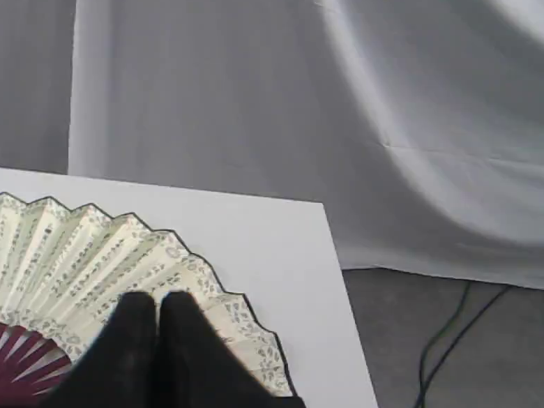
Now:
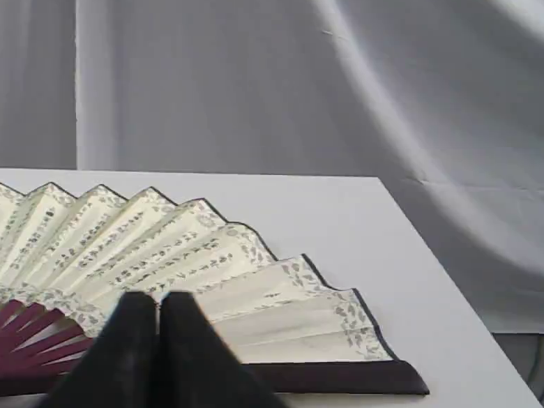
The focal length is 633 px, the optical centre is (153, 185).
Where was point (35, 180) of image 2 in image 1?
[34, 185]
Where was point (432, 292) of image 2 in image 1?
[336, 333]
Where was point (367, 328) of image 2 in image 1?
[279, 367]
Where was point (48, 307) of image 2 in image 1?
[45, 336]
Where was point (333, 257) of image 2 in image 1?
[268, 292]
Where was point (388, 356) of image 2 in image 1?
[290, 391]
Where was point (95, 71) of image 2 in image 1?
[93, 20]
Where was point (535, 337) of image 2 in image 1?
[466, 283]
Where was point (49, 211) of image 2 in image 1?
[48, 228]
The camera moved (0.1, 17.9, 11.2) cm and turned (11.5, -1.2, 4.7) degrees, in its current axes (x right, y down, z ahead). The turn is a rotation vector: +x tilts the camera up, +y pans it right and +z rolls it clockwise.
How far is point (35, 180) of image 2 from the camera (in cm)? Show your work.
Same point in image 1: (34, 185)
Lens distortion: small
Corrected for the turn = (34, 185) rotated by (-11.5, 1.2, -4.7) degrees = (51, 323)
Shift in y = 323 − 180 = 143 px
Pixels from centre = 323 − 185 = 138 px
Depth = (focal length × move down − pixels from centre × move ahead) / shift = (633 × 17.9 − 138 × 11.2) / 143 = (11330.7 − 1545.6) / 143 = 9785.1 / 143 = 68.4 cm
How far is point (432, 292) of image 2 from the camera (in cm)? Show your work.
Same point in image 1: (336, 333)
Lens distortion: small
Corrected for the turn = (336, 333) rotated by (-11.5, 1.2, -4.7) degrees = (382, 459)
Shift in y = 459 − 292 = 167 px
Pixels from centre = 459 − 185 = 274 px
Depth = (focal length × move down − pixels from centre × move ahead) / shift = (633 × 17.9 − 274 × 11.2) / 167 = (11330.7 − 3068.8) / 167 = 8261.9 / 167 = 49.5 cm
